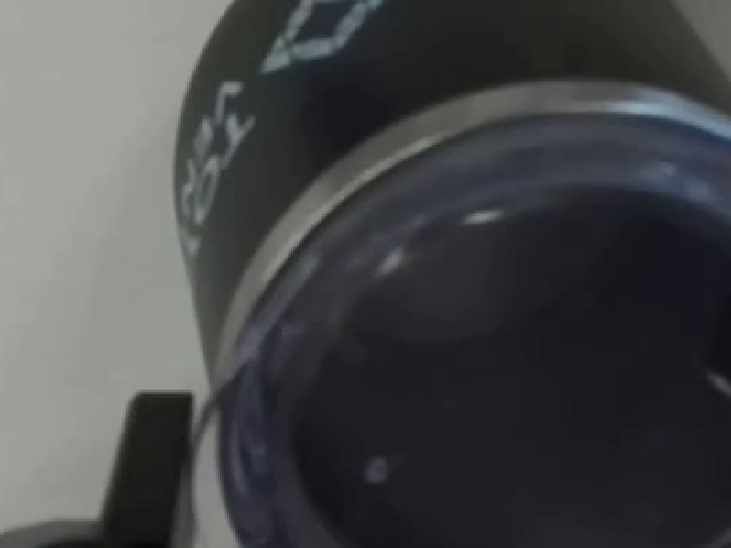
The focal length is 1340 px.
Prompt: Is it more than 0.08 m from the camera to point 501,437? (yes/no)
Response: yes

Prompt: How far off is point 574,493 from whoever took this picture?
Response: ~0.168 m

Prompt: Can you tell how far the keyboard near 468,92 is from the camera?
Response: can't see any keyboard

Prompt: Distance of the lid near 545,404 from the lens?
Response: ~0.164 m

